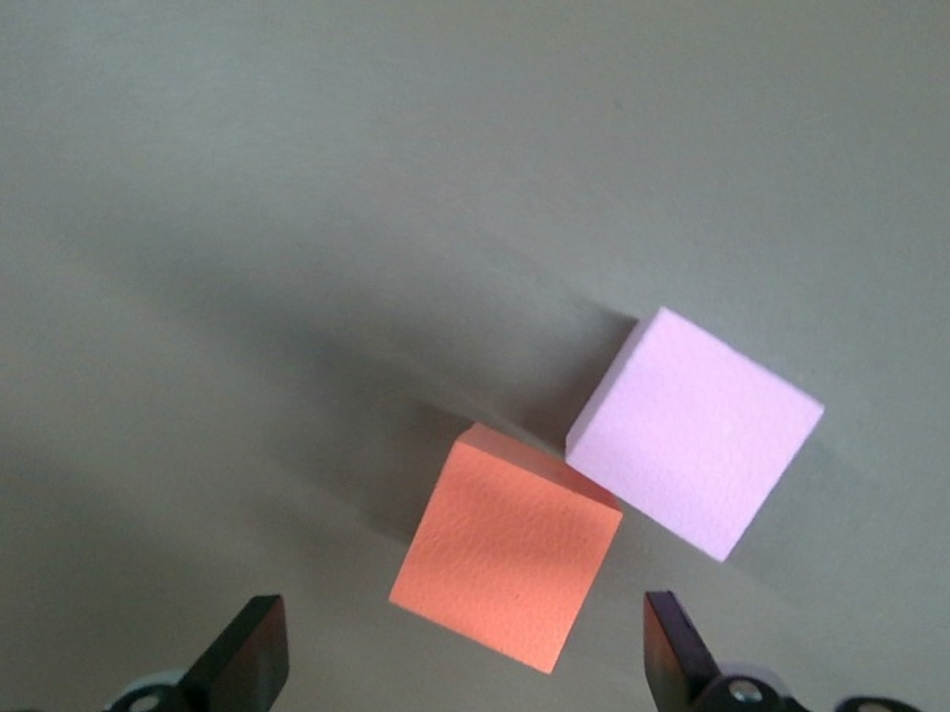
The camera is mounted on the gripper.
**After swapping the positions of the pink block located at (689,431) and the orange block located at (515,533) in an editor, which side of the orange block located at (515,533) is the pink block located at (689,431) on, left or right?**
Left

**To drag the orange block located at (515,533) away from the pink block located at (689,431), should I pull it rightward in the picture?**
No

